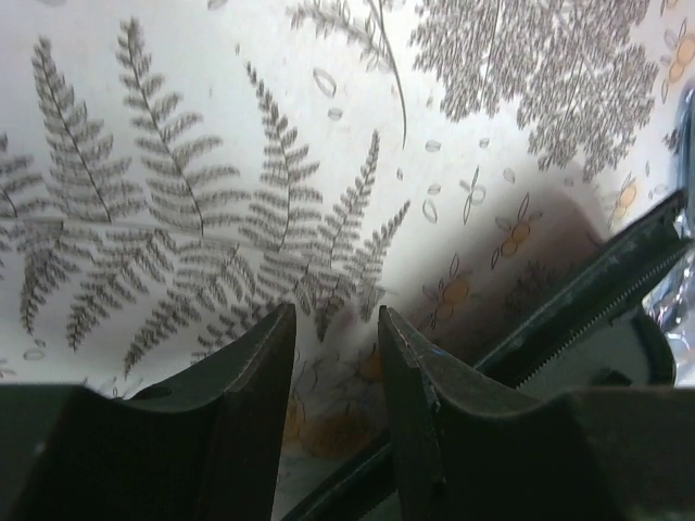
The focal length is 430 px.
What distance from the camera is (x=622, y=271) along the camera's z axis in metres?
0.18

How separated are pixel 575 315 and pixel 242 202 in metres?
0.14

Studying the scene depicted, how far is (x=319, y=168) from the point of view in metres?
0.13

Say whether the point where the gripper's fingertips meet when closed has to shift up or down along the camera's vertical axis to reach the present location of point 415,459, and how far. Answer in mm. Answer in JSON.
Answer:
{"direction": "down", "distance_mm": 19}

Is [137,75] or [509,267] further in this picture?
[509,267]

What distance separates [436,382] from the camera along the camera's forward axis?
0.08 meters

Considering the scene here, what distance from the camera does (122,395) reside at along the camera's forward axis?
141 millimetres

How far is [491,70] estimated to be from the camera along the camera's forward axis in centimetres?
13.9

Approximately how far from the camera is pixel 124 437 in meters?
0.04

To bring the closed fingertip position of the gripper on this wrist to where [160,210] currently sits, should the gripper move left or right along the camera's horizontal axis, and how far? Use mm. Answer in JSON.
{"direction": "left", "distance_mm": 49}

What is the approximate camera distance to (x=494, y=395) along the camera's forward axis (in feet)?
0.24

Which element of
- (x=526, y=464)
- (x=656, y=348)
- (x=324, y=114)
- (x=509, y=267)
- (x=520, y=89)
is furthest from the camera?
(x=656, y=348)

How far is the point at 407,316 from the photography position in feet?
0.57

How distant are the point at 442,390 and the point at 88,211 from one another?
100 mm

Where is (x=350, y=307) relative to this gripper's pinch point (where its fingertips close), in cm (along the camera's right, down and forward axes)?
(0.6, -0.2, 1.1)

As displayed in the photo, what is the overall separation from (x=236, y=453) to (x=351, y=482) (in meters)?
0.12

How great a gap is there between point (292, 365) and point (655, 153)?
182 millimetres

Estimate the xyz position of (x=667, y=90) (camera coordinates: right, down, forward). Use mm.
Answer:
(135, -71, 172)

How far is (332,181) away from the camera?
0.14 m

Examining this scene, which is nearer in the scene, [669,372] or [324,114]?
[324,114]

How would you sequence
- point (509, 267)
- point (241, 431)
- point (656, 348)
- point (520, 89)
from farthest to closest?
1. point (656, 348)
2. point (509, 267)
3. point (520, 89)
4. point (241, 431)

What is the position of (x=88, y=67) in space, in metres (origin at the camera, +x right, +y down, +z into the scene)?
(-0.059, -0.046, 0.099)

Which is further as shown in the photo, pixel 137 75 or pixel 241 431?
pixel 137 75

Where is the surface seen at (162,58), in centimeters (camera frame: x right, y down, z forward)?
(-4.4, -5.1, 10.4)

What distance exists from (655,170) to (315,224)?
0.16 m

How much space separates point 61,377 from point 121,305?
30 millimetres

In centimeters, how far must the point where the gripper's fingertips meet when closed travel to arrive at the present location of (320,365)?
2.9
